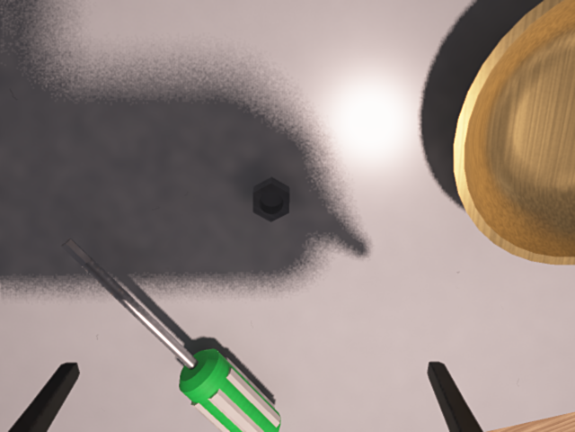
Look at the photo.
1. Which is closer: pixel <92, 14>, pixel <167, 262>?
Pixel <92, 14>.
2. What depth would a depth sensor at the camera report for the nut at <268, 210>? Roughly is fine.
Approx. 154 mm.
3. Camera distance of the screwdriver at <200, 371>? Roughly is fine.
Approx. 167 mm.
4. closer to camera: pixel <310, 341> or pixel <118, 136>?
Pixel <118, 136>.
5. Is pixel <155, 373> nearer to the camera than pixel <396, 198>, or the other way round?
Pixel <396, 198>.
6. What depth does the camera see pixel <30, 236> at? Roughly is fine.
Approx. 161 mm.
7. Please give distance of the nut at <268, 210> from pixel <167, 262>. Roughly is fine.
Approx. 46 mm.
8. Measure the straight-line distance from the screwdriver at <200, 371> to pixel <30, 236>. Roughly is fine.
Approx. 83 mm.
